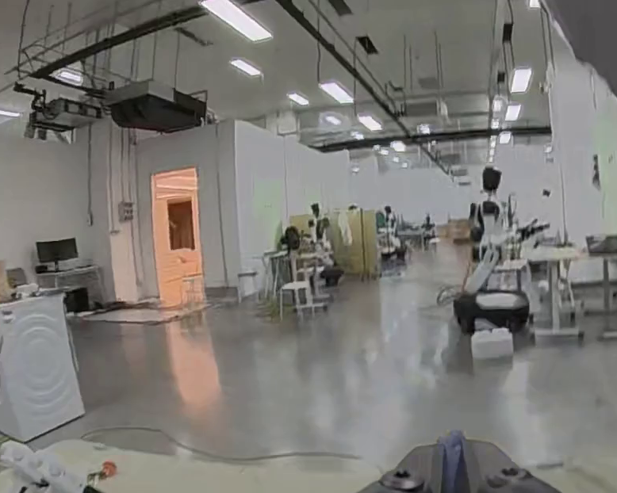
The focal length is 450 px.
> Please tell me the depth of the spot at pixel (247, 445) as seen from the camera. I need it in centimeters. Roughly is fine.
242 centimeters.
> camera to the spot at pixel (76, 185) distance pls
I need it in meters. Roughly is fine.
7.37 meters.
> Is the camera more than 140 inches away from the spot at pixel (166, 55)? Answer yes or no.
Yes.
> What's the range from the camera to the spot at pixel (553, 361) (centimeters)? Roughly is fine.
283 centimeters.
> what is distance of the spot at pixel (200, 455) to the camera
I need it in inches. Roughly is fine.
92 inches.
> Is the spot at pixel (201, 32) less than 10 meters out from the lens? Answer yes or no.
Yes.
